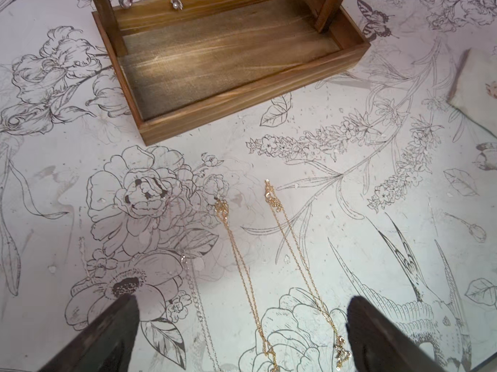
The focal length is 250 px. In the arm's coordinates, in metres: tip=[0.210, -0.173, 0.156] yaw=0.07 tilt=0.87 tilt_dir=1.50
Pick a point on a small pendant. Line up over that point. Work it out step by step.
Small pendant: at (176, 4)
Spot straight below the gripper: (219, 289)
Gap right in the image ≈ -0.064 m
Gap up in the image ≈ 0.294 m
Image right, in the arm's axes = (cos(yaw), sin(yaw)) = (cos(0.07), sin(0.07)) = (0.998, 0.070)
Image up, in the arm's axes = (-sin(yaw), cos(yaw)) = (-0.070, 0.998)
Move = gap right × image right + gap up × image up = -0.064 × (0.998, 0.070) + 0.294 × (-0.070, 0.998) = (-0.084, 0.289) m
New position = tip + move = (0.210, -0.173) + (-0.084, 0.289) = (0.126, 0.116) m
Distance to move = √((-0.084)² + 0.289²) = 0.301 m
Lined up already (within 0.02 m)? 0.301 ≥ 0.02, so no
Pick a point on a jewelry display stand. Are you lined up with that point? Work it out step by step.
Jewelry display stand: at (261, 34)
Spot straight below the gripper: (219, 289)
Gap right in the image ≈ 0.047 m
Gap up in the image ≈ 0.304 m
Image right, in the arm's axes = (cos(yaw), sin(yaw)) = (cos(0.07), sin(0.07)) = (0.998, 0.070)
Image up, in the arm's axes = (-sin(yaw), cos(yaw)) = (-0.070, 0.998)
Move = gap right × image right + gap up × image up = 0.047 × (0.998, 0.070) + 0.304 × (-0.070, 0.998) = (0.026, 0.307) m
New position = tip + move = (0.210, -0.173) + (0.026, 0.307) = (0.236, 0.134) m
Distance to move = √(0.026² + 0.307²) = 0.308 m
Lined up (within 0.02 m)? 0.308 ≥ 0.02, so no
